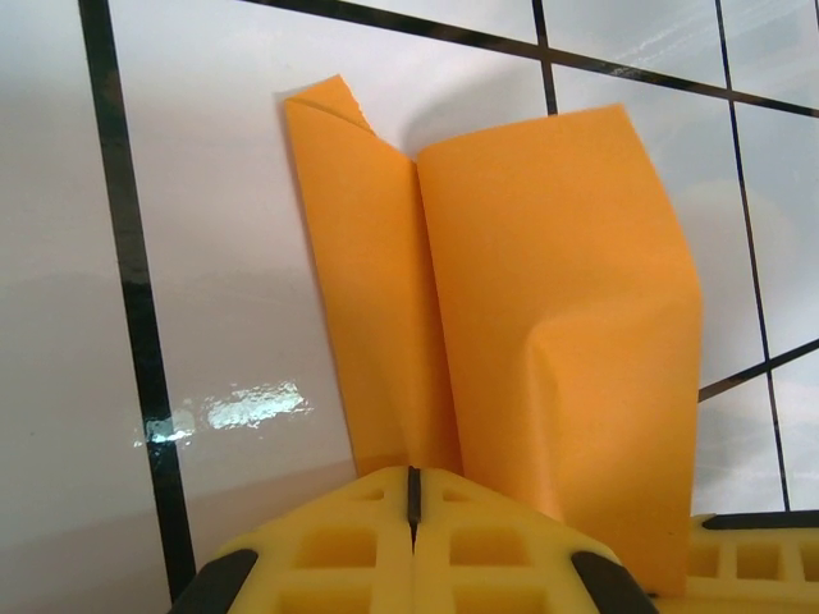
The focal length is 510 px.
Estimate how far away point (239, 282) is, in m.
0.083
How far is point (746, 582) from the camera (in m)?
0.095
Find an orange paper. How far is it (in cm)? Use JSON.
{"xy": [564, 284], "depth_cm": 8.3}
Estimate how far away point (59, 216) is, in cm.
7.0
